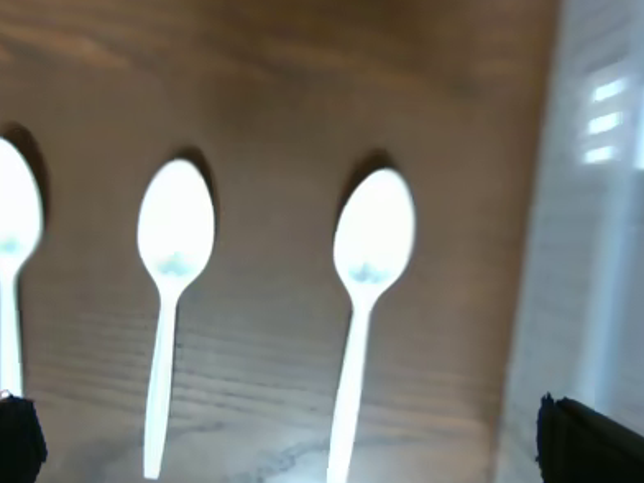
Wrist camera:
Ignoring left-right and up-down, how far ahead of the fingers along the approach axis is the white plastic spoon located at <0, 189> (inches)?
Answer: About 6.7 in.
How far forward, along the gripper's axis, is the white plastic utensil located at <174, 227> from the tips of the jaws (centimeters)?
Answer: About 16.5 cm.
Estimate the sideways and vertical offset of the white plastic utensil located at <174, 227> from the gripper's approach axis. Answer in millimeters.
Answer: 52 mm to the left, 37 mm down.
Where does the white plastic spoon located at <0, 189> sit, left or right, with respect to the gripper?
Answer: Left.
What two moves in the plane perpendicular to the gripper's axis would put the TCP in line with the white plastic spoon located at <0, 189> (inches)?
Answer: 5.4 in to the left, 0.8 in down.
